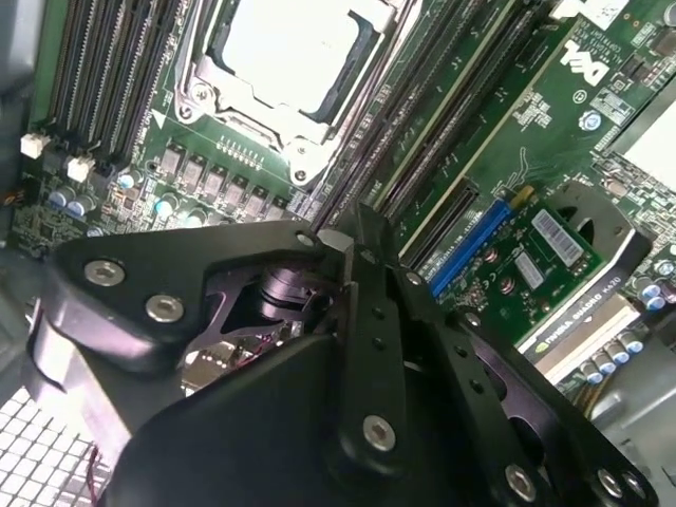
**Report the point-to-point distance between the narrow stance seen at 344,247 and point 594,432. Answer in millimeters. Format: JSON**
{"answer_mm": 83}

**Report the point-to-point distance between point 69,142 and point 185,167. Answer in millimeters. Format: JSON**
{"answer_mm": 50}

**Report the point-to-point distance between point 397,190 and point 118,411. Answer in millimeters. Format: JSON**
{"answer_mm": 151}

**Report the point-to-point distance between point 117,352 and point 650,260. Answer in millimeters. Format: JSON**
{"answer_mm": 233}

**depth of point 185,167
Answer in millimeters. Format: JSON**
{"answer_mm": 186}

